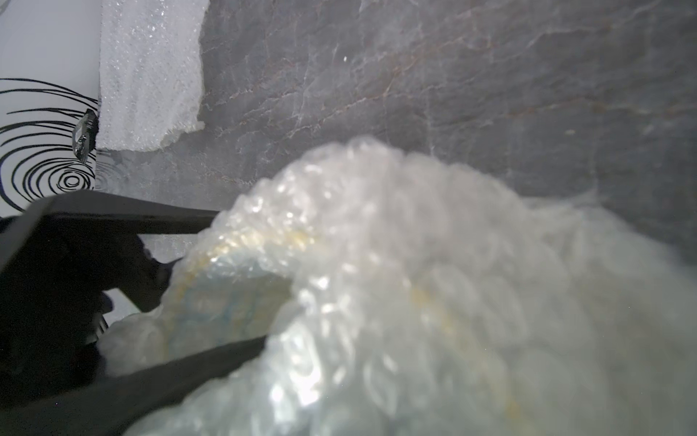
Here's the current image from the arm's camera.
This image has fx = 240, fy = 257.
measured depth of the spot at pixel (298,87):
145 millimetres.
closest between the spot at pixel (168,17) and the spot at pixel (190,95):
The spot at pixel (190,95).
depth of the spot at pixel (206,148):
208 millimetres.
